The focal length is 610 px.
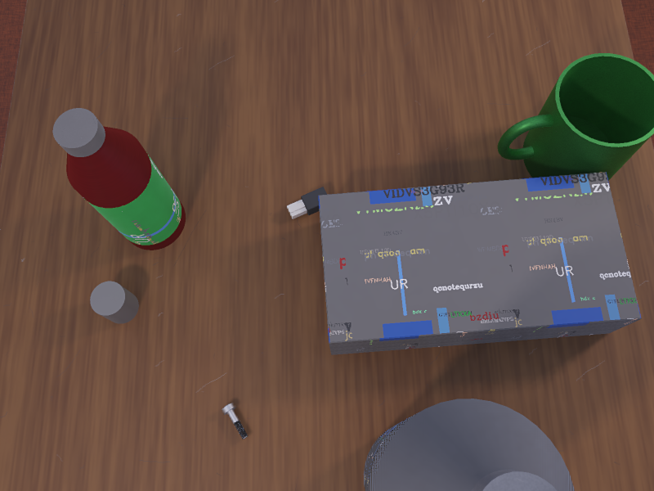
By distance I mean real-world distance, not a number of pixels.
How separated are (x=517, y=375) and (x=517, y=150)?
196 mm

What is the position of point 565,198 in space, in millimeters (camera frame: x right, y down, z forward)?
(192, -38, 492)

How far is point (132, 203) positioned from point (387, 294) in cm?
20.7

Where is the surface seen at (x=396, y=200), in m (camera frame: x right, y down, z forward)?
(0.057, -0.037, 0.497)

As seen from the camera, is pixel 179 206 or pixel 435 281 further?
pixel 179 206

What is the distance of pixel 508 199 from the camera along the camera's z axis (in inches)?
19.42

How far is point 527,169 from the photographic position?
56.7 centimetres

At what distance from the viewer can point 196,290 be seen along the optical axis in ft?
1.782

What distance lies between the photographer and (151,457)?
0.500 meters

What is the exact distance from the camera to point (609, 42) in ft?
1.997

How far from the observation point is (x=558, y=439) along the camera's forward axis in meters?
0.492

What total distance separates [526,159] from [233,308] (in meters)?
0.300

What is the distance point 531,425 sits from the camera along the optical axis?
272 millimetres

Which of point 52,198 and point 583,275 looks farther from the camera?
point 52,198

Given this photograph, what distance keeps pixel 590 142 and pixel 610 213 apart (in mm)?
61

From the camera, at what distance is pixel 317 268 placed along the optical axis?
0.546 m

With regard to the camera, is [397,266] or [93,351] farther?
[93,351]
